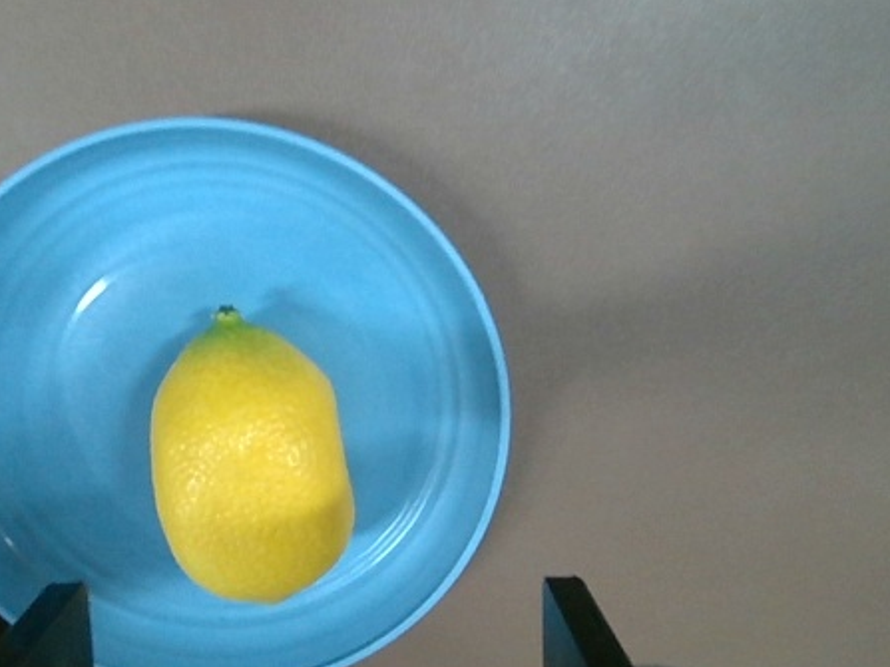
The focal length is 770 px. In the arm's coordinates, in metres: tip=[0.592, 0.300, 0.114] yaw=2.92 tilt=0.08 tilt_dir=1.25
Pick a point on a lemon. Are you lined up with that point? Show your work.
Lemon: at (251, 462)
Going straight down, the gripper lands at: (331, 477)
Offset right in the image ≈ -0.021 m
Offset up in the image ≈ 0.009 m
Image right, in the arm's axes = (cos(yaw), sin(yaw)) = (cos(2.92), sin(2.92)) = (-0.976, 0.220)
Image up, in the arm's axes = (-sin(yaw), cos(yaw)) = (-0.220, -0.976)
Move = offset right × image right + offset up × image up = -0.021 × (-0.976, 0.220) + 0.009 × (-0.220, -0.976) = (0.019, -0.013) m
Goal = tip + move = (0.592, 0.300) + (0.019, -0.013) = (0.611, 0.287) m
Length of the move = √(0.019² + (-0.013)²) = 0.023 m
Lined up (within 0.02 m)? 0.023 ≥ 0.02, so no
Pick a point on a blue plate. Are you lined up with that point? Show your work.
Blue plate: at (28, 369)
Going straight down, the gripper lands at: (331, 477)
Offset right in the image ≈ -0.102 m
Offset up in the image ≈ 0.023 m
Image right, in the arm's axes = (cos(yaw), sin(yaw)) = (cos(2.92), sin(2.92)) = (-0.976, 0.220)
Image up, in the arm's axes = (-sin(yaw), cos(yaw)) = (-0.220, -0.976)
Move = offset right × image right + offset up × image up = -0.102 × (-0.976, 0.220) + 0.023 × (-0.220, -0.976) = (0.094, -0.045) m
Goal = tip + move = (0.592, 0.300) + (0.094, -0.045) = (0.686, 0.255) m
Length of the move = √(0.094² + (-0.045)²) = 0.104 m
Lined up (within 0.02 m)? 0.104 ≥ 0.02, so no
